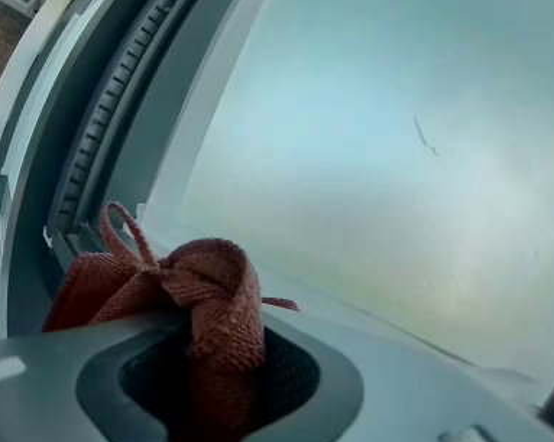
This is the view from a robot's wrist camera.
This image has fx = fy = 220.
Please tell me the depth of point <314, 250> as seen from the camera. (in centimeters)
Around 15.0 centimeters.
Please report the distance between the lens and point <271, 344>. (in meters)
0.073 meters.
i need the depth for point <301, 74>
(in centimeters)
Somewhere near 16.7 centimeters.
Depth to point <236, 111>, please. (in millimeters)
About 185 millimeters.
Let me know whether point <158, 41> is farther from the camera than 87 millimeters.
Yes
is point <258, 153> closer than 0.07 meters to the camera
No
